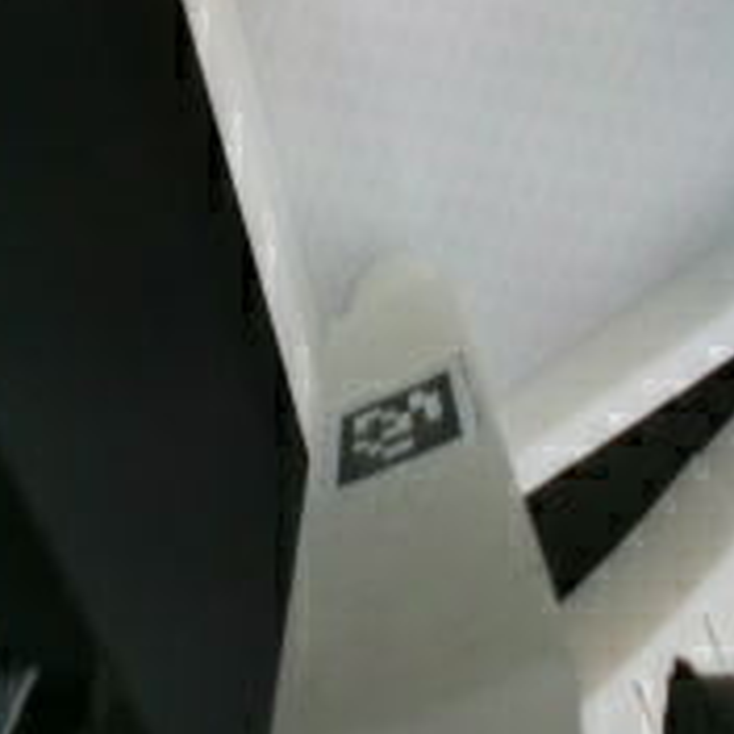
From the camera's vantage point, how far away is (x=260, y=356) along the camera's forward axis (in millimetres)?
191

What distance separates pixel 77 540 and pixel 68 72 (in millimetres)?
79

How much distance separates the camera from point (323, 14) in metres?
0.174

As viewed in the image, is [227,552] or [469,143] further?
[227,552]

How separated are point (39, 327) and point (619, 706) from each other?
172mm

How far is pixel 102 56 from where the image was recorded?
7.03 inches

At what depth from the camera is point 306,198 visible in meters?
0.182

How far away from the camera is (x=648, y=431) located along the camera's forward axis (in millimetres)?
192

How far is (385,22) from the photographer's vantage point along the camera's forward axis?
0.571ft

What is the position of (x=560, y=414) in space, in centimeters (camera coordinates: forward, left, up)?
(17.2, -5.0, -0.7)

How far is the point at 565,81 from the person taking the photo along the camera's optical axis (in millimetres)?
176

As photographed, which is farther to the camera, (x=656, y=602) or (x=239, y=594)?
(x=239, y=594)

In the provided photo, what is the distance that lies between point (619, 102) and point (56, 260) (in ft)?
0.517

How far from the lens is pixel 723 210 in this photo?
0.180m

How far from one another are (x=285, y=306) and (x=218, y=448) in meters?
0.047

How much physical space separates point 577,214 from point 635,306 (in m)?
0.022

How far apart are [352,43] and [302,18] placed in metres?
0.014

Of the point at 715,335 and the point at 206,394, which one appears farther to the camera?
the point at 206,394

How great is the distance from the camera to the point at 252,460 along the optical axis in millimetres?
197

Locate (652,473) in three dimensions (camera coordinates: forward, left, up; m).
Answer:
(0.194, -0.083, -0.017)

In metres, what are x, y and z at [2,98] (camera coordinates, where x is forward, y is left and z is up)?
(0.181, 0.101, 0.042)
